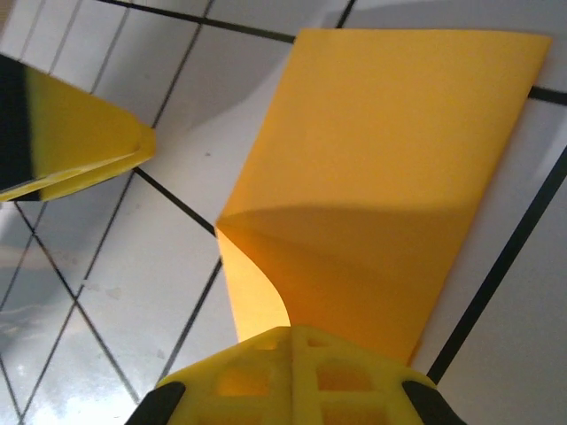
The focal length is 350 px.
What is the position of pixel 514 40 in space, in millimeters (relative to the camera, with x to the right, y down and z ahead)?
(75, -57, 113)

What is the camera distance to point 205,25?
0.209 metres

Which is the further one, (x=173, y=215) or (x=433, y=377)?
(x=173, y=215)

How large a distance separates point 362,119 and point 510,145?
5.2 cm

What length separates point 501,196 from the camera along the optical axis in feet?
0.353

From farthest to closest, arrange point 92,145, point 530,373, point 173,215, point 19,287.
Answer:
point 19,287, point 173,215, point 92,145, point 530,373

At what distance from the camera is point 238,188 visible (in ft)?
0.552

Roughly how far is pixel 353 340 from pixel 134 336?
13.2 cm

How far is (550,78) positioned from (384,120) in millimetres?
51

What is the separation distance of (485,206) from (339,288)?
5.6 cm

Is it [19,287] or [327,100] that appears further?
[19,287]

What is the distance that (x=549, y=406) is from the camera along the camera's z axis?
9.3 cm

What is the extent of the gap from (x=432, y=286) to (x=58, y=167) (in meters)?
0.129

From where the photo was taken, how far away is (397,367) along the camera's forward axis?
2.64 inches

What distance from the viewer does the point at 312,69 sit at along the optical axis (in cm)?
15.5

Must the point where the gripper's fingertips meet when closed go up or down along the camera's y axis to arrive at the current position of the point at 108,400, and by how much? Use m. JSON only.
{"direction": "down", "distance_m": 0.071}

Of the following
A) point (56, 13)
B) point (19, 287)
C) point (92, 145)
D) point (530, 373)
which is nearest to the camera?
point (530, 373)

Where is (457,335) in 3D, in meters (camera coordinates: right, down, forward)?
(0.054, 0.037, 0.108)

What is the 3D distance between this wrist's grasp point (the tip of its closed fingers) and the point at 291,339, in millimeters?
14

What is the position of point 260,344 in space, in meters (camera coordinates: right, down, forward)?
(-0.005, 0.029, 0.079)

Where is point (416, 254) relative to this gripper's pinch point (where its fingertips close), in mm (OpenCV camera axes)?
(43, -22, 24)

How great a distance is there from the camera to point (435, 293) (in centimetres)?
11.3

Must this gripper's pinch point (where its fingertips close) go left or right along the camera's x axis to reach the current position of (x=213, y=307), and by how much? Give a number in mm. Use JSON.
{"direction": "left", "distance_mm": 35}

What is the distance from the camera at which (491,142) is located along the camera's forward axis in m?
0.111

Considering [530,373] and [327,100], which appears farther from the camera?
[327,100]

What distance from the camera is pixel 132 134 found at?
0.133 m

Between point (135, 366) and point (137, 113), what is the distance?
157 millimetres
